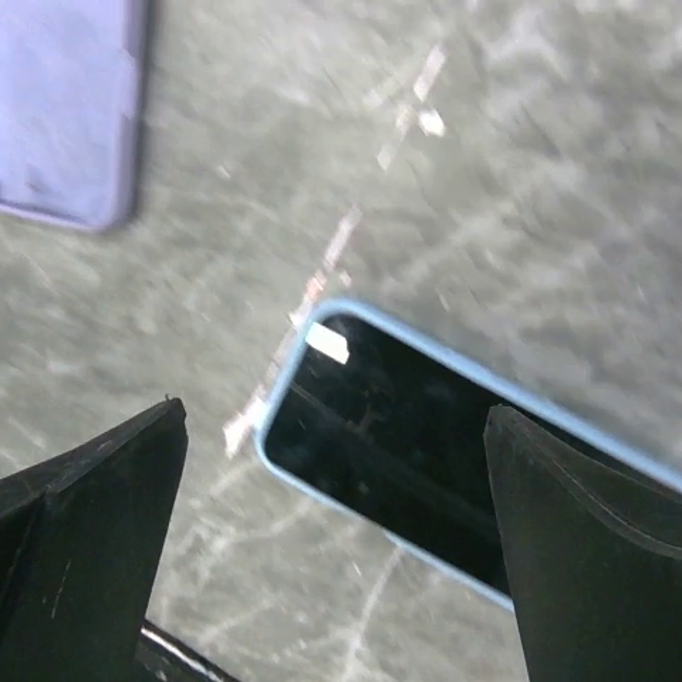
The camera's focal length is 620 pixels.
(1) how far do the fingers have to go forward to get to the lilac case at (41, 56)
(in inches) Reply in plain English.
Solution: The gripper's remaining advance to be level with the lilac case at (41, 56) is 5.6in.
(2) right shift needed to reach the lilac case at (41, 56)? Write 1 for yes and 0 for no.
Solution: 0
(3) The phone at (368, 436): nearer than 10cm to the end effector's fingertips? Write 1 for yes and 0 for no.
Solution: 1
